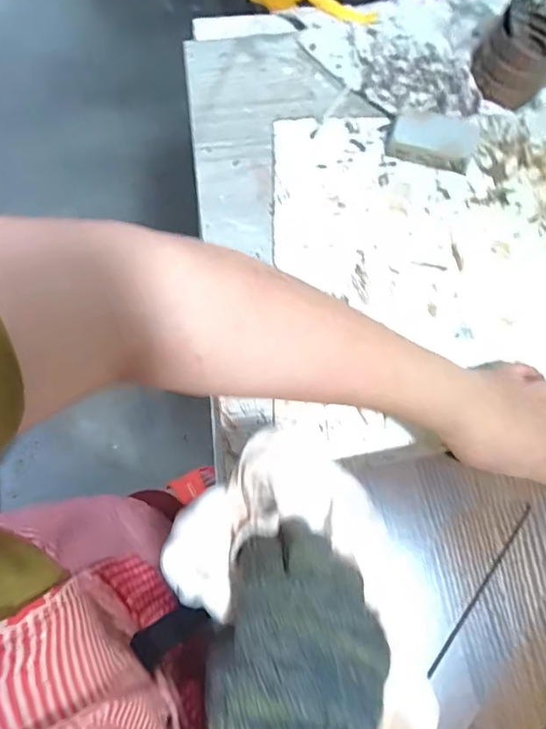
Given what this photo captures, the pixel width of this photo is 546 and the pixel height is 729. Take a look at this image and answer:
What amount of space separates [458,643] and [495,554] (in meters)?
0.063

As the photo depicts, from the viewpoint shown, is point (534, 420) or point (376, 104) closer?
point (534, 420)

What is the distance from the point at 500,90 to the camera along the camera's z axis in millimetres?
464

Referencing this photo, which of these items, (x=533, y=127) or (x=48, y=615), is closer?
(x=48, y=615)

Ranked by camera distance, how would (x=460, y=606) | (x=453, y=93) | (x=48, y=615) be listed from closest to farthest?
(x=48, y=615), (x=460, y=606), (x=453, y=93)

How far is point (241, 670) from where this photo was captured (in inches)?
9.17

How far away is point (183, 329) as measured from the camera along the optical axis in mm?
211

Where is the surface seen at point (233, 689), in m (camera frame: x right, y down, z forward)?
(-0.019, 0.156, 0.230)

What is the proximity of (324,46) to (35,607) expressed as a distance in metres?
0.504

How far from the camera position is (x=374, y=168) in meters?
0.458

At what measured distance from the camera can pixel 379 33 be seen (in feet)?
1.630

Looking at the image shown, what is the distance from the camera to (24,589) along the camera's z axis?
0.185 m

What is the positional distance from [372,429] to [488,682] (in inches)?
7.17

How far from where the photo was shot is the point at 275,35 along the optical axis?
49.7 cm

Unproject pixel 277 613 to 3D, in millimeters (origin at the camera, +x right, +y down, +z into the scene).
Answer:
(2, 124, 242)

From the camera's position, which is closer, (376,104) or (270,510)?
(270,510)

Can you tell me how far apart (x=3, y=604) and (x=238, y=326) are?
0.461 ft

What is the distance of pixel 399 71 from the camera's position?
0.484 meters

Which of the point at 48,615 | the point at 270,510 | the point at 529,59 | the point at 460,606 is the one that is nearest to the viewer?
the point at 48,615

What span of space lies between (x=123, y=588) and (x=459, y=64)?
0.539m

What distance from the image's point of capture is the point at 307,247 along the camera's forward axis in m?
0.433

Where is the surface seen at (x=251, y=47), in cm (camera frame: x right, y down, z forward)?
(-2.1, -29.1, 49.0)

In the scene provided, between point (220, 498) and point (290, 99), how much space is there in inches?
14.65
